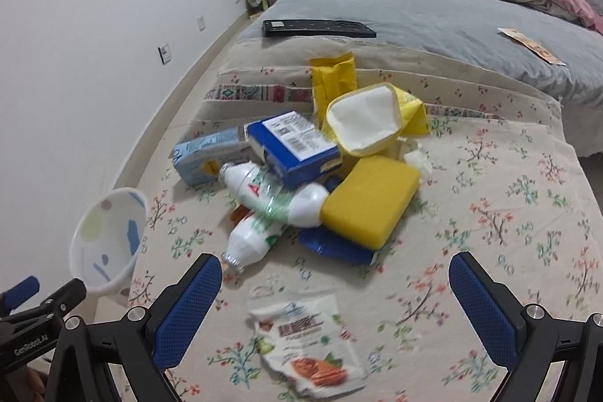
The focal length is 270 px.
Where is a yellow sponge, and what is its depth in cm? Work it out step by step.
Location: (363, 210)
Opposite edges: (343, 181), (401, 215)
Size in pixels = √((401 − 343)² + (215 − 181)²) = 67 px
Real size ≈ 5.9 cm
Depth = focal length × real size ÷ size in pixels = 270 × 5.9 ÷ 67 = 23.8 cm
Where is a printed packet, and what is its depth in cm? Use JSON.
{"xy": [302, 342], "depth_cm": 19.3}
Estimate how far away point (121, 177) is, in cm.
71.2
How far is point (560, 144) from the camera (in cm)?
31.9
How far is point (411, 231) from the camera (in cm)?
26.3
